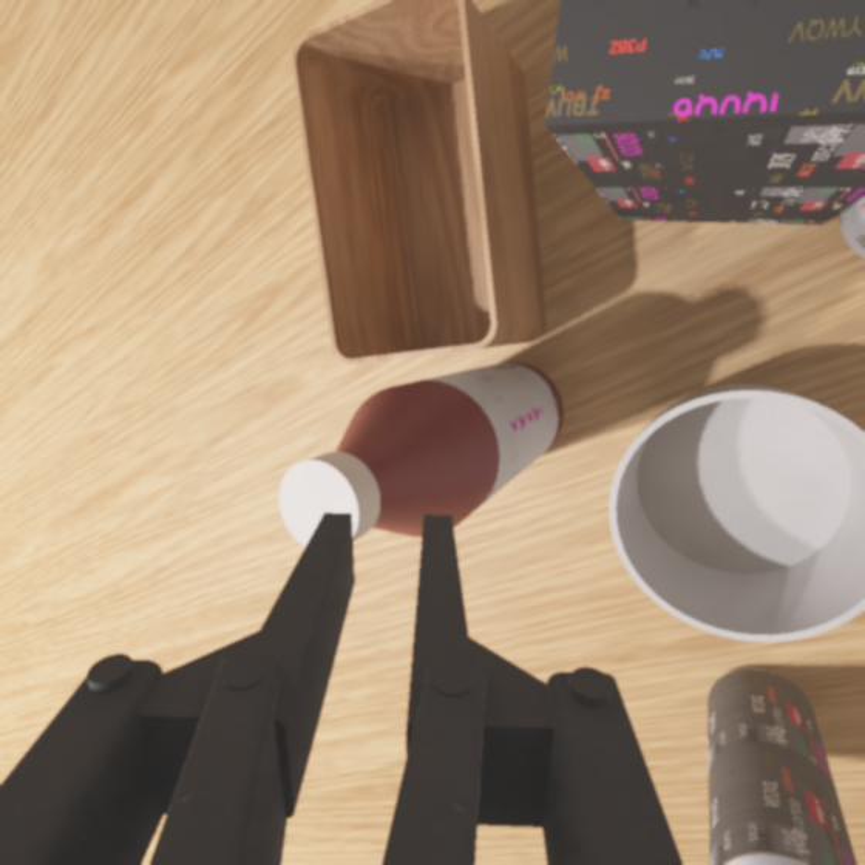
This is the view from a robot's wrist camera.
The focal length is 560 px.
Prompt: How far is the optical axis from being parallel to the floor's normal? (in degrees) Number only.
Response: 27

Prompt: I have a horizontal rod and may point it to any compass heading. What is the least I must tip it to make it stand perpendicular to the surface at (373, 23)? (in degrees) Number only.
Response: 0

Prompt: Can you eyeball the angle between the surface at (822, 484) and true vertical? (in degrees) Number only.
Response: 90

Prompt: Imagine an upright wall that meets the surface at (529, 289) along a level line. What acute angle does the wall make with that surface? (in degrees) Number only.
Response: 0

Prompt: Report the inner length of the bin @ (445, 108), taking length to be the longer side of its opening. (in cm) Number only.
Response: 15.3

